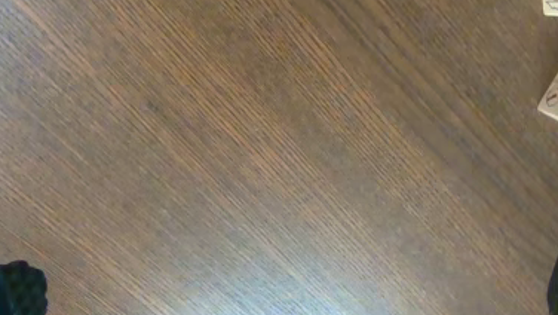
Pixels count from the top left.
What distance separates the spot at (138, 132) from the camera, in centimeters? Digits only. 24.4
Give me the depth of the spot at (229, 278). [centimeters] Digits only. 27.2
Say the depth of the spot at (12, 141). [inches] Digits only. 9.5
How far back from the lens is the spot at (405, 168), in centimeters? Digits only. 25.7
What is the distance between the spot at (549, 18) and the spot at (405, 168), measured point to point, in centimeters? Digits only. 10.5
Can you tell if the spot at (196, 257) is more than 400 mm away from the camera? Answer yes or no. No.
